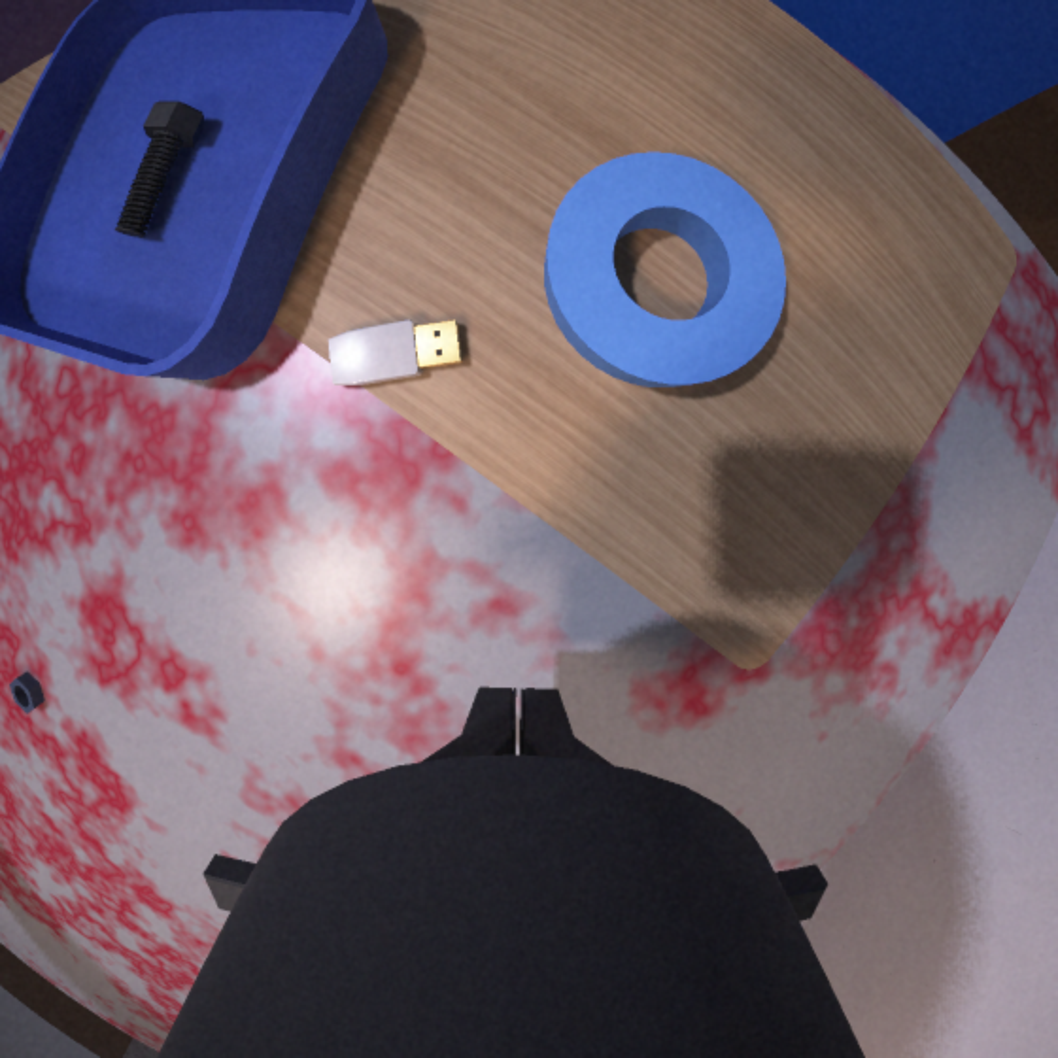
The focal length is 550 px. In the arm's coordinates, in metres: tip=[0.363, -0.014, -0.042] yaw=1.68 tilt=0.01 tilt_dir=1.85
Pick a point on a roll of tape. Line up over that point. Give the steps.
Roll of tape: pixel (690, 216)
Going straight down, the gripper lands at: (517, 651)
Gap right in the image: about 0.043 m
Gap up in the image: about 0.130 m
Image right, in the arm's axes = (cos(yaw), sin(yaw)) = (cos(1.68), sin(1.68)) = (-0.109, 0.994)
Image up, in the arm's axes = (-sin(yaw), cos(yaw)) = (-0.994, -0.109)
Move = gap right * image right + gap up * image up = 0.043 * (-0.109, 0.994) + 0.130 * (-0.994, -0.109) = (-0.134, 0.029) m
Target = tip + move = (0.363, -0.014) + (-0.134, 0.029) = (0.229, 0.015) m
Length of the move = sqrt((-0.134)^2 + 0.029^2) = 0.137 m
Lined up already (within 0.02 m)? 0.137 >= 0.02, so no
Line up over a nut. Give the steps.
Nut: pixel (31, 688)
Going straight down, the gripper lands at: (517, 651)
Gap right in the image: about -0.217 m
Gap up in the image: about -0.036 m
Image right, in the arm's axes = (cos(yaw), sin(yaw)) = (cos(1.68), sin(1.68)) = (-0.109, 0.994)
Image up, in the arm's axes = (-sin(yaw), cos(yaw)) = (-0.994, -0.109)
Move = gap right * image right + gap up * image up = -0.217 * (-0.109, 0.994) + (-0.036) * (-0.994, -0.109) = (0.059, -0.212) m
Target = tip + move = (0.363, -0.014) + (0.059, -0.212) = (0.422, -0.226) m
Length of the move = sqrt(0.059^2 + (-0.212)^2) = 0.220 m
Lined up already (within 0.02 m)? 0.220 >= 0.02, so no
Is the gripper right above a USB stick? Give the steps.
USB stick: pixel (392, 352)
Going straight down, the gripper lands at: (517, 651)
Gap right in the image: about -0.036 m
Gap up in the image: about 0.090 m
Image right, in the arm's axes = (cos(yaw), sin(yaw)) = (cos(1.68), sin(1.68)) = (-0.109, 0.994)
Image up, in the arm's axes = (-sin(yaw), cos(yaw)) = (-0.994, -0.109)
Move = gap right * image right + gap up * image up = -0.036 * (-0.109, 0.994) + 0.090 * (-0.994, -0.109) = (-0.086, -0.046) m
Target = tip + move = (0.363, -0.014) + (-0.086, -0.046) = (0.277, -0.060) m
Length of the move = sqrt((-0.086)^2 + (-0.046)^2) = 0.098 m
Lined up (within 0.02 m)? 0.098 >= 0.02, so no
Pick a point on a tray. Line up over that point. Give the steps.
Tray: pixel (203, 187)
Going straight down, the gripper lands at: (517, 651)
Gap right in the image: about -0.106 m
Gap up in the image: about 0.151 m
Image right, in the arm's axes = (cos(yaw), sin(yaw)) = (cos(1.68), sin(1.68)) = (-0.109, 0.994)
Image up, in the arm's axes = (-sin(yaw), cos(yaw)) = (-0.994, -0.109)
Move = gap right * image right + gap up * image up = -0.106 * (-0.109, 0.994) + 0.151 * (-0.994, -0.109) = (-0.139, -0.122) m
Target = tip + move = (0.363, -0.014) + (-0.139, -0.122) = (0.224, -0.136) m
Length of the move = sqrt((-0.139)^2 + (-0.122)^2) = 0.185 m
Lined up already (within 0.02 m)? 0.185 >= 0.02, so no
